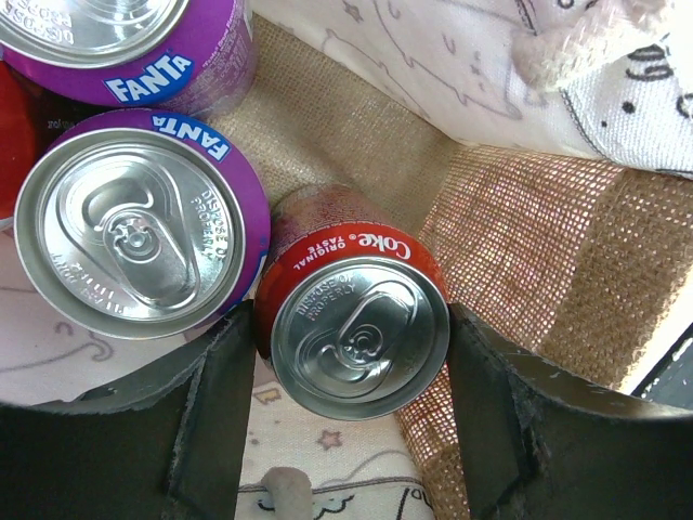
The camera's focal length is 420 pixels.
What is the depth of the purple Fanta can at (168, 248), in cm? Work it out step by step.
Actual size ≈ 5.9 cm
Opposite edges: (56, 144), (230, 306)
Apparent size = √((230 − 56)² + (306 − 144)²) = 238 px
Distance from the camera = focal length × actual size ÷ apparent size = 420 × 5.9 ÷ 238 = 10.4 cm
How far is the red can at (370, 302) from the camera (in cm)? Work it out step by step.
Actual size ≈ 5.6 cm
Opposite edges: (256, 302), (445, 302)
Apparent size = 445 − 256 = 189 px
Distance from the camera = focal length × actual size ÷ apparent size = 420 × 5.6 ÷ 189 = 12.4 cm
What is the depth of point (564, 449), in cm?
6.2
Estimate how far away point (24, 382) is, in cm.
11.6
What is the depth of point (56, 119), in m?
0.12
